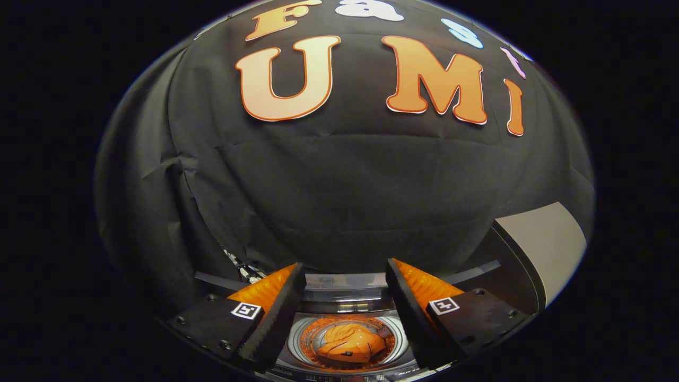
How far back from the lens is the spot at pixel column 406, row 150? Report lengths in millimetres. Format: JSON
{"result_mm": 473}
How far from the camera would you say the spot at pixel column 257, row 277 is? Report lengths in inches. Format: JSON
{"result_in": 31.4}
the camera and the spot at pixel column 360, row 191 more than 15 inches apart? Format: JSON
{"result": true}
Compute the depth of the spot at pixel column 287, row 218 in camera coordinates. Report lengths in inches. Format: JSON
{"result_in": 24.2}
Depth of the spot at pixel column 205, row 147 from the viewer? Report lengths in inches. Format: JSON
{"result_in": 17.2}
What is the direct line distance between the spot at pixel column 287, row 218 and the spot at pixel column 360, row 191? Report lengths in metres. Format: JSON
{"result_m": 0.291}
